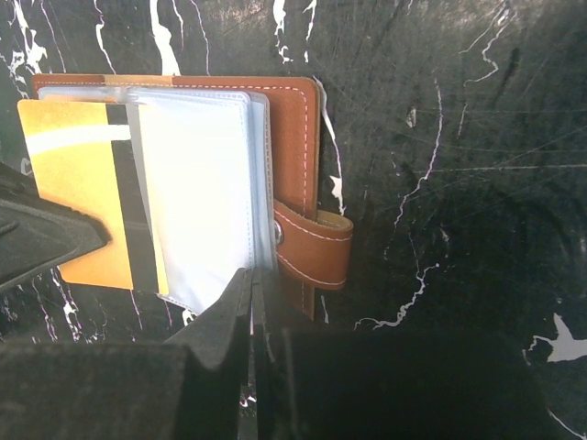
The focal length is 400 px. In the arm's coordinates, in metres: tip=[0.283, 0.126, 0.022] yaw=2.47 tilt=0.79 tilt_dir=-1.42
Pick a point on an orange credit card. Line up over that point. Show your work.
Orange credit card: at (74, 183)
Spot straight below the gripper: (255, 259)
Error right in the image ≈ -0.070 m
Error up in the image ≈ 0.027 m
Image right, in the arm's axes = (cos(yaw), sin(yaw)) = (cos(2.47), sin(2.47)) = (-0.783, 0.622)
Image up, in the arm's axes = (-sin(yaw), cos(yaw)) = (-0.622, -0.783)
Move = error right × image right + error up × image up = -0.070 × (-0.783, 0.622) + 0.027 × (-0.622, -0.783) = (0.038, -0.065) m
Target = tip + move = (0.283, 0.126) + (0.038, -0.065) = (0.321, 0.061) m
Length of the move = √(0.038² + (-0.065)²) = 0.075 m
Lined up already (within 0.02 m)? 0.075 ≥ 0.02, so no
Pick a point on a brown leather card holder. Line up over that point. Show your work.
Brown leather card holder: at (293, 137)
Spot straight below the gripper: (255, 259)
Error right in the image ≈ 0.019 m
Error up in the image ≈ 0.051 m
Image right, in the arm's axes = (cos(yaw), sin(yaw)) = (cos(2.47), sin(2.47)) = (-0.783, 0.622)
Image up, in the arm's axes = (-sin(yaw), cos(yaw)) = (-0.622, -0.783)
Move = error right × image right + error up × image up = 0.019 × (-0.783, 0.622) + 0.051 × (-0.622, -0.783) = (-0.047, -0.028) m
Target = tip + move = (0.283, 0.126) + (-0.047, -0.028) = (0.236, 0.098) m
Length of the move = √((-0.047)² + (-0.028)²) = 0.055 m
Lined up already (within 0.02 m)? 0.055 ≥ 0.02, so no
